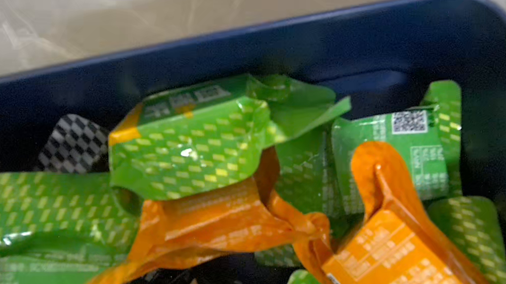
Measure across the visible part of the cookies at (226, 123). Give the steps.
True size: about 3.3 cm
Edge pixels: (217, 80), (239, 182)
Apparent size = sqrt((239 - 217)^2 + (182 - 80)^2) = 104 px
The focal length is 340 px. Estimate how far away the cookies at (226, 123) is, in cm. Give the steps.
Depth = focal length * true size / apparent size = 340 * 3.3 / 104 = 10.8 cm
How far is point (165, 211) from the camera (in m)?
0.11
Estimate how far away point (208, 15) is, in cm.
15.6
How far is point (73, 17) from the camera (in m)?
0.15
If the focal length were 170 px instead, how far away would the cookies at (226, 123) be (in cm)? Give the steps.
Depth = focal length * true size / apparent size = 170 * 3.3 / 104 = 5.4 cm
